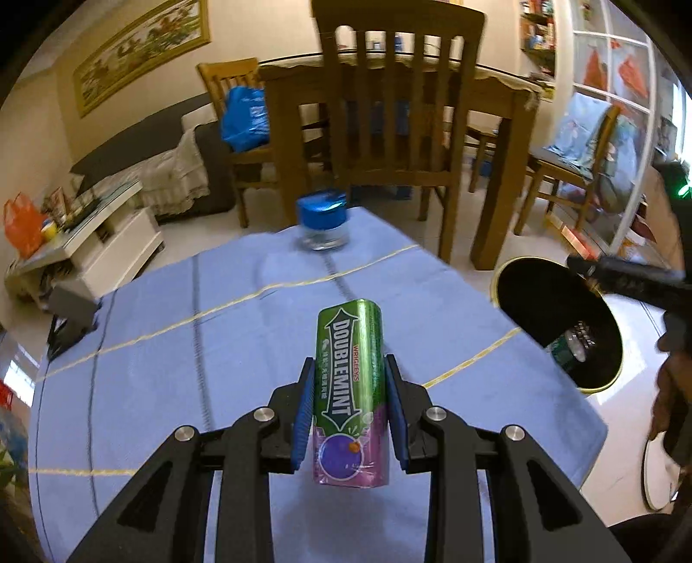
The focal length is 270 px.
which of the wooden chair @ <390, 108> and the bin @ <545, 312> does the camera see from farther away wooden chair
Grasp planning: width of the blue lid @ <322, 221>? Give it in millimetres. 60
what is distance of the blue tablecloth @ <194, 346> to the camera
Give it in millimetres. 233
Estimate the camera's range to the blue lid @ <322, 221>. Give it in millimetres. 304
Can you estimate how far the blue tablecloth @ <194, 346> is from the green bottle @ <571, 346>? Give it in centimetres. 50.6
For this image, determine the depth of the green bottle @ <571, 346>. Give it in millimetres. 299
